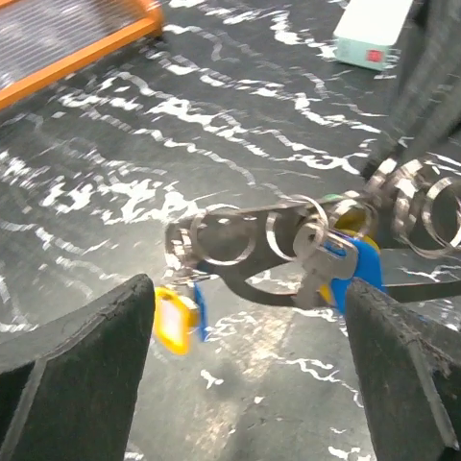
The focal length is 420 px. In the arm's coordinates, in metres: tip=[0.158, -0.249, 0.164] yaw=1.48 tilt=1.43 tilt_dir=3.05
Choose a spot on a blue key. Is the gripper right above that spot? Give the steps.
Blue key: pixel (361, 271)
Spot straight below the gripper: (260, 378)
Gap right in the picture ≈ 0.039 m
Gap up in the picture ≈ -0.001 m
Picture right, in the arm's axes = (cos(yaw), sin(yaw)) = (cos(1.48), sin(1.48)) = (0.091, 0.996)
Picture up, in the arm's axes = (-sin(yaw), cos(yaw)) = (-0.996, 0.091)
Move = gap right × picture right + gap up × picture up = 0.039 × (0.091, 0.996) + (-0.001) × (-0.996, 0.091) = (0.005, 0.039) m
New position = tip + move = (0.158, -0.249) + (0.005, 0.039) = (0.163, -0.210) m
Distance to move = √(0.005² + 0.039²) = 0.039 m
Lined up (within 0.02 m)? 0.039 ≥ 0.02, so no
